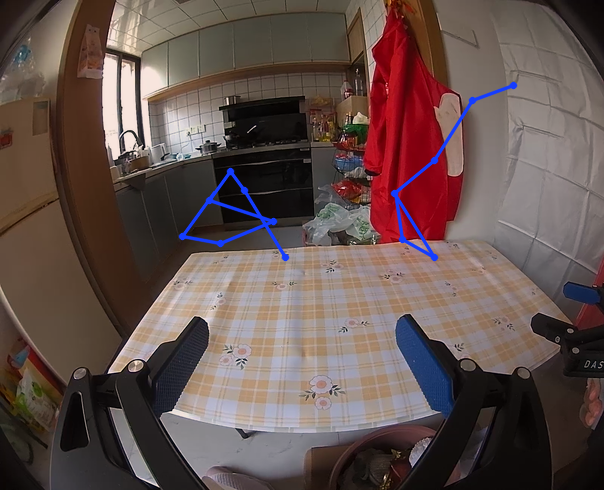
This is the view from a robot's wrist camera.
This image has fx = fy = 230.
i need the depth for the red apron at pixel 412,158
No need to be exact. around 64 centimeters
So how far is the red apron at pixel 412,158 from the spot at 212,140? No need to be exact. around 238 centimeters
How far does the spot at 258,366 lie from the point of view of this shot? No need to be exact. around 39 centimeters
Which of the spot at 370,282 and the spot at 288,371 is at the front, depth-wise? the spot at 288,371
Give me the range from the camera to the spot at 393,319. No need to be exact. around 48 centimeters
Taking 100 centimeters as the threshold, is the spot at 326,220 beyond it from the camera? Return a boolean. true
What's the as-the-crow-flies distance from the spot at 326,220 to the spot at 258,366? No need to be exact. around 115 centimeters
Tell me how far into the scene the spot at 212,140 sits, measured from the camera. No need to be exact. around 233 centimeters
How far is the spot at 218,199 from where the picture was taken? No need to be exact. around 211 centimeters
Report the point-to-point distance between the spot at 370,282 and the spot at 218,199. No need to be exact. around 189 centimeters
